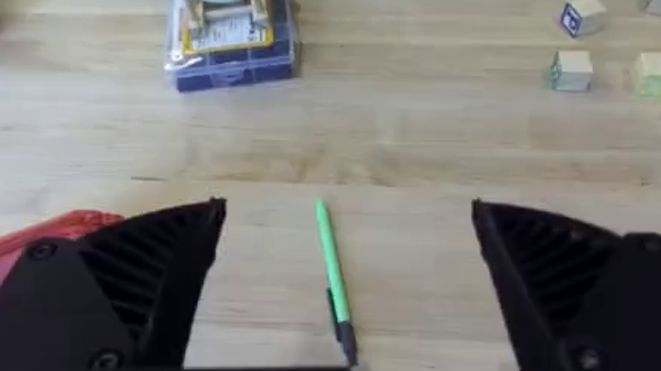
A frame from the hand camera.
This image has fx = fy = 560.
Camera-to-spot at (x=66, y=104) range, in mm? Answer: approximately 597 mm
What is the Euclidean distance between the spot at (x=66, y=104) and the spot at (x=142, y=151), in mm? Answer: approximately 115 mm
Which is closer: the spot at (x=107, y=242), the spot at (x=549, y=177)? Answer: the spot at (x=107, y=242)
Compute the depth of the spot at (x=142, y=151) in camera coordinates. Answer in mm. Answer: approximately 557 mm
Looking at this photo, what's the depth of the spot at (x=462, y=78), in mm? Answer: approximately 574 mm
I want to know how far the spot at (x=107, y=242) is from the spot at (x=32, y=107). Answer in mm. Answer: approximately 529 mm
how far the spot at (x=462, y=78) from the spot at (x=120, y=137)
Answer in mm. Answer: approximately 356 mm
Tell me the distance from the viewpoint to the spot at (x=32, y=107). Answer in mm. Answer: approximately 599 mm
